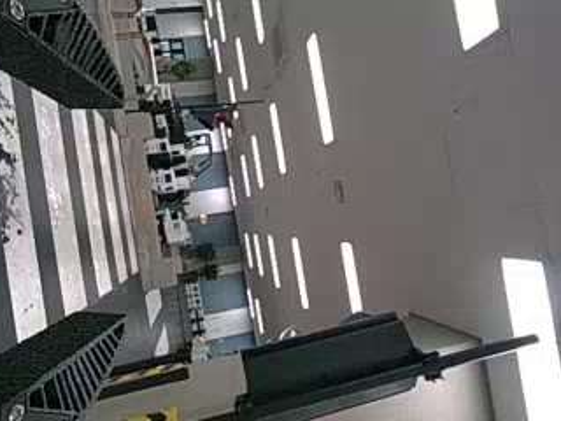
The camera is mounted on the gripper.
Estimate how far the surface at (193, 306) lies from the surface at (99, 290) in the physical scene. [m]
Roughly 11.081 m in a straight line.
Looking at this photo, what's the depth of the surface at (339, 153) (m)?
Somewhere near 4.207 m.
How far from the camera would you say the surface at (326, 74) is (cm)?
It's roughly 421.4 cm from the lens.
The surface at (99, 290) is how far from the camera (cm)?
Depth: 373.9 cm.
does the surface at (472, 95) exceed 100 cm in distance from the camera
yes
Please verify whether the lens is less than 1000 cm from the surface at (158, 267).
yes
